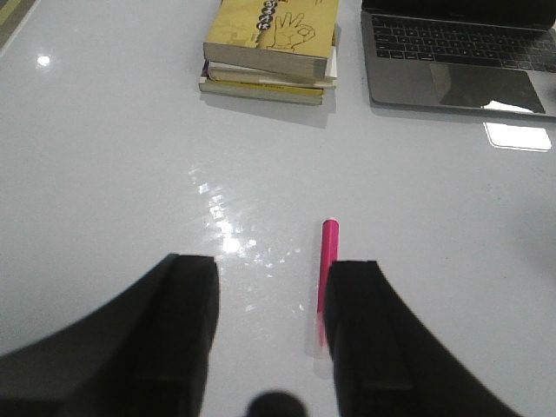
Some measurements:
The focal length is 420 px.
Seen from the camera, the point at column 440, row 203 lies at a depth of 45.4 centimetres.
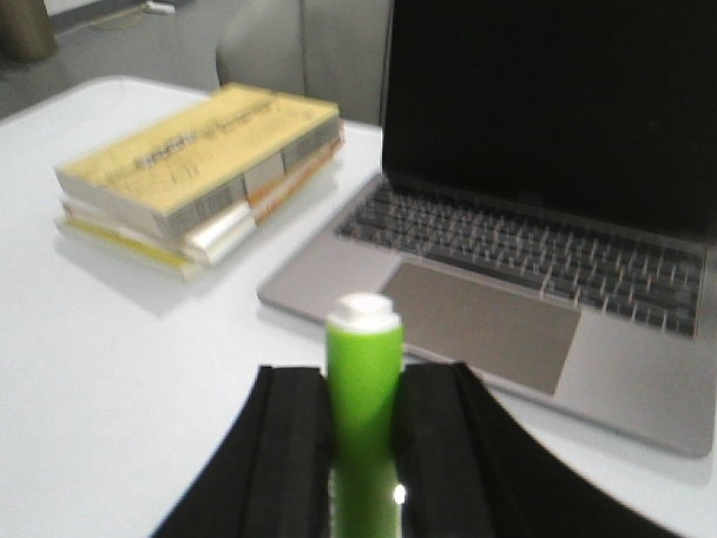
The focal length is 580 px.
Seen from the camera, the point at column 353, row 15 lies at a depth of 90.2 centimetres.
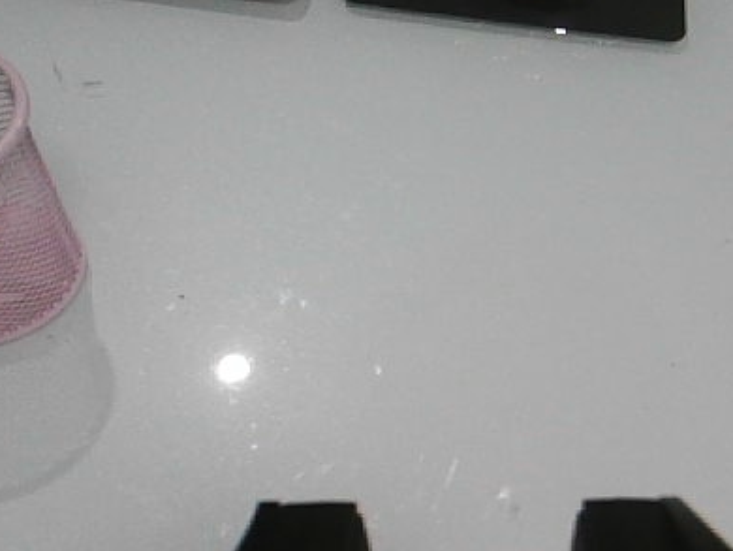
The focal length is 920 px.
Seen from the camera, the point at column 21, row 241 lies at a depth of 39.7 centimetres.
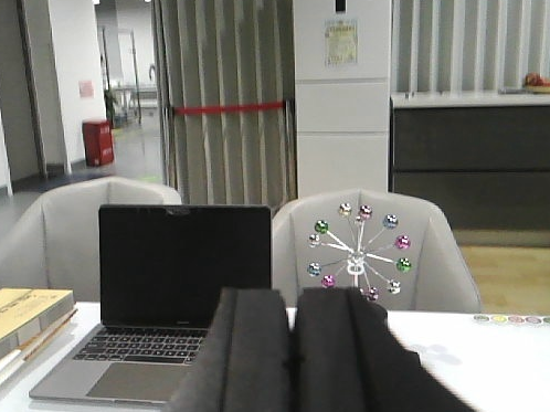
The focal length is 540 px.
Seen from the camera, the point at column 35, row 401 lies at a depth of 76.4 centimetres.
